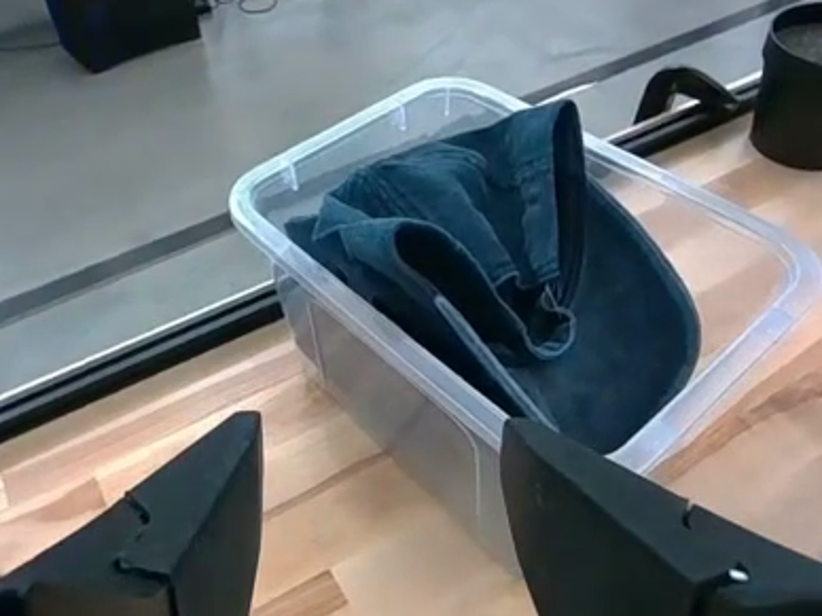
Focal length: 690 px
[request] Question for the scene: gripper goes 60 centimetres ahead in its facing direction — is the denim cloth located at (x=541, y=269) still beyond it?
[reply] No
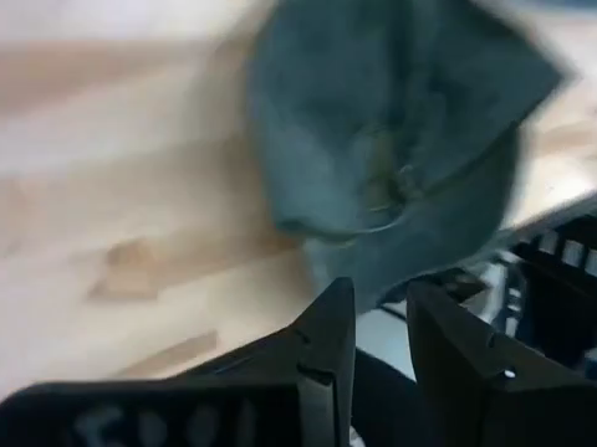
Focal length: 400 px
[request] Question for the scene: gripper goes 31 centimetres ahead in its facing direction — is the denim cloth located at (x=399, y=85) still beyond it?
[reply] No
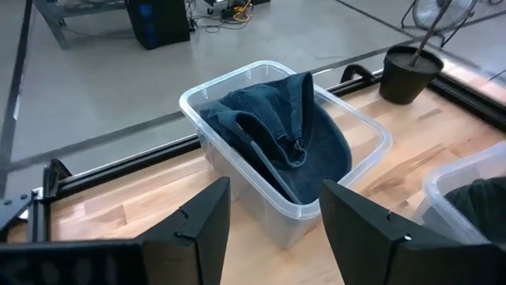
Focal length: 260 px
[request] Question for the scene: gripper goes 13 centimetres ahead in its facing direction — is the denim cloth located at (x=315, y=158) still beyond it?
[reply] Yes
